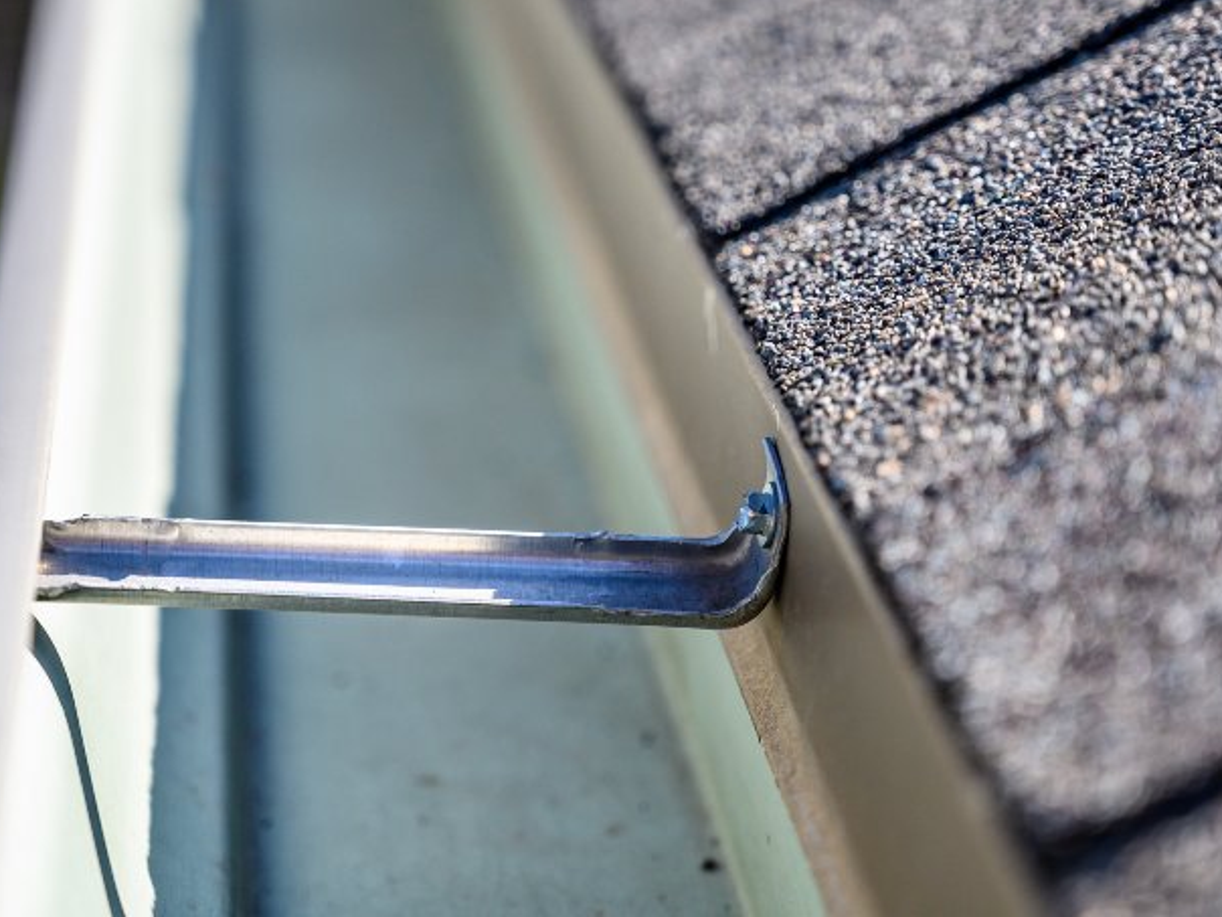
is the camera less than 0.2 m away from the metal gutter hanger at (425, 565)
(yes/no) No
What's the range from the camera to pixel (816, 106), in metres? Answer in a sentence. Judging by eye, pixel (816, 106) is 0.455 m from the camera.
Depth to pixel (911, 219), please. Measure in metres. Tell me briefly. The camera is separated from pixel (911, 219) by 0.404 m.
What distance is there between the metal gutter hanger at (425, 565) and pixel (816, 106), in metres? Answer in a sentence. A straight line from the metal gutter hanger at (425, 565) to pixel (816, 106) would be 0.127 m long.
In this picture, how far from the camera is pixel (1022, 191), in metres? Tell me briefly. The picture puts pixel (1022, 191) at a depth of 0.398 m.
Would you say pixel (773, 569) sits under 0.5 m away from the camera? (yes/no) Yes
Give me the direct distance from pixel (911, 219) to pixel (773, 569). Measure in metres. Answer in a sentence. Measured point to point, pixel (911, 219) and pixel (773, 569) are 0.066 m apart.
